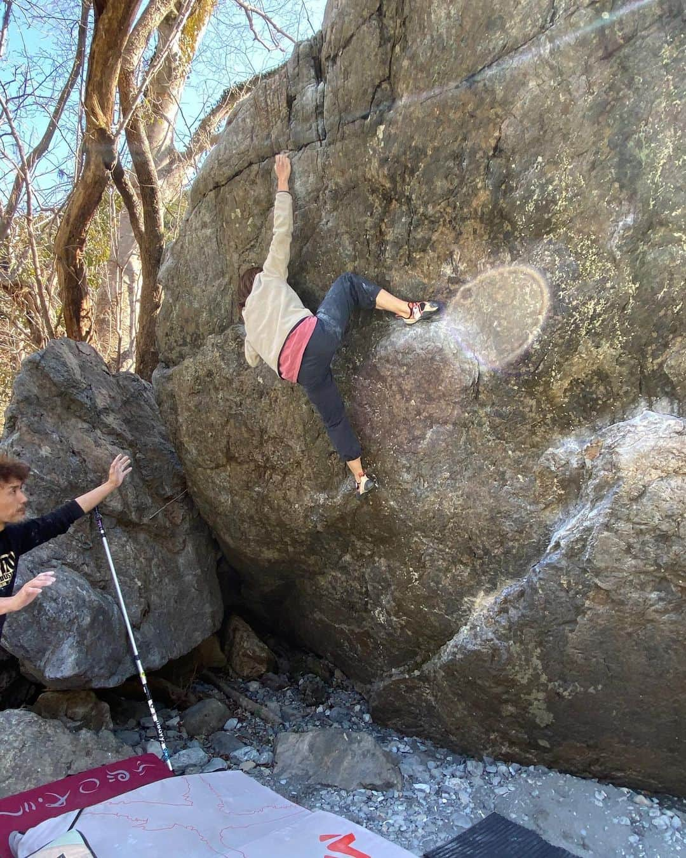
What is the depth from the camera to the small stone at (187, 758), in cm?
397.1
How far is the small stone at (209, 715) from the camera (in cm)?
451.2
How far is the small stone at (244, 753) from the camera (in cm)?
403.9
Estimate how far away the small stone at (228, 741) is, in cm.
425.4
